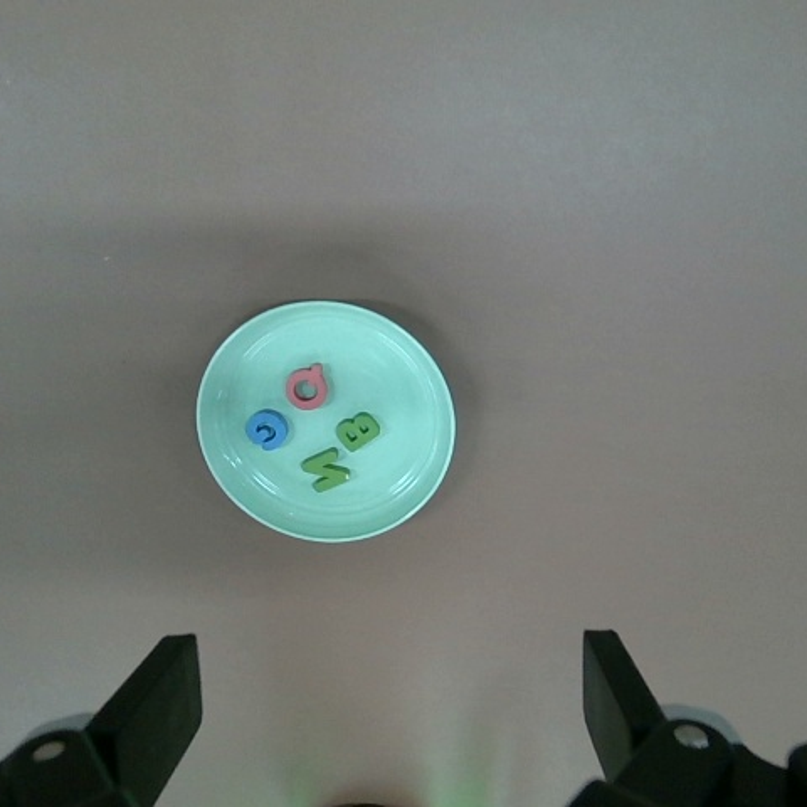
The physical width of the light green plate comes out to 19.8 centimeters.
From the look of it, the light green plate is 50.8 centimeters from the camera.
